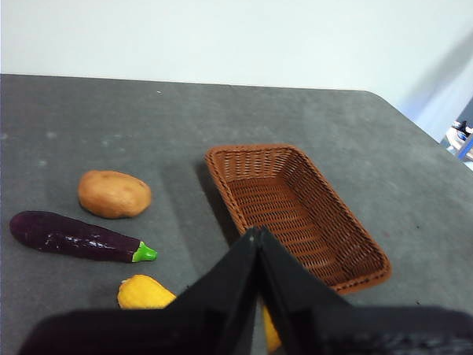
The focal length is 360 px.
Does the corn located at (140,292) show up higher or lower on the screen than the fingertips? Lower.
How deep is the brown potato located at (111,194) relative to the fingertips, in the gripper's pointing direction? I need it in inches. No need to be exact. Approx. 12 in.
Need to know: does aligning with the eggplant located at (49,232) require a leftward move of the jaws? Yes.
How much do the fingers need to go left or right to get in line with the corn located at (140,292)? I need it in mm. Left 124 mm.
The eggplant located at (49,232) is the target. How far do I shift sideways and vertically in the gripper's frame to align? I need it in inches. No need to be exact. Left 9 in, down 6 in.
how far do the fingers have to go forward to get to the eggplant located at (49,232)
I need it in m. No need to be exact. Approx. 0.24 m.
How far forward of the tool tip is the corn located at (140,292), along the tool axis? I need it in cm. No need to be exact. Approx. 19 cm.
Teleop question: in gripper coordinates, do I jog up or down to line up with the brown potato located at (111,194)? Down.
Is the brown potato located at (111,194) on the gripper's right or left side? Left.
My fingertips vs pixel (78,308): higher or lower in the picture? Higher.
